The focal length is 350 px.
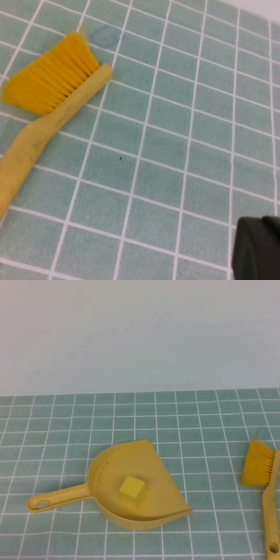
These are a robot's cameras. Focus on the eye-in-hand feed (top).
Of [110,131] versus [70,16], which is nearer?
[110,131]

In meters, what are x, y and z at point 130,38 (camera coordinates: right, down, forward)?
(-0.011, -0.113, 0.400)

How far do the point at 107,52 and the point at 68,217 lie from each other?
18.7 centimetres

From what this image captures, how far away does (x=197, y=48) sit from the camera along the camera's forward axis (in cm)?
42.7

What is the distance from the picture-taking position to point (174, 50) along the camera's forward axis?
41.3 centimetres

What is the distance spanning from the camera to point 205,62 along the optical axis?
0.419 meters

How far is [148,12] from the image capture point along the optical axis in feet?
1.411

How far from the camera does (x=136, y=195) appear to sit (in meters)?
0.308

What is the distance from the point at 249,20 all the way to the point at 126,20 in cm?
17.8

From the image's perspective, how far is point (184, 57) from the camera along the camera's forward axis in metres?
0.413

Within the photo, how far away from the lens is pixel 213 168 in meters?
0.349

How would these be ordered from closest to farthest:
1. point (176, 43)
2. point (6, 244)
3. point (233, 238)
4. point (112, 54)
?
point (6, 244) → point (233, 238) → point (112, 54) → point (176, 43)

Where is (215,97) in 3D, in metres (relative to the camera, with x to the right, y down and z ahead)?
(0.084, -0.047, 0.398)

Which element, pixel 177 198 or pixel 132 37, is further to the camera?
pixel 132 37

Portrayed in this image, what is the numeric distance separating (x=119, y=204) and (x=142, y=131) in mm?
80

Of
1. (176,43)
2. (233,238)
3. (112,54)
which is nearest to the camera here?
(233,238)

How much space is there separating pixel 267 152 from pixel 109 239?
0.197 meters

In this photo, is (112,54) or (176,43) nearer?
(112,54)

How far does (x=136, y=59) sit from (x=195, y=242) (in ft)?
0.655

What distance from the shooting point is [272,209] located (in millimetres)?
347

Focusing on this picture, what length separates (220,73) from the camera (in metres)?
0.419

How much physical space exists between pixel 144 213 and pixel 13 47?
20.3cm

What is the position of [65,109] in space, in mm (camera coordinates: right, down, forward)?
(-65, -26, 306)
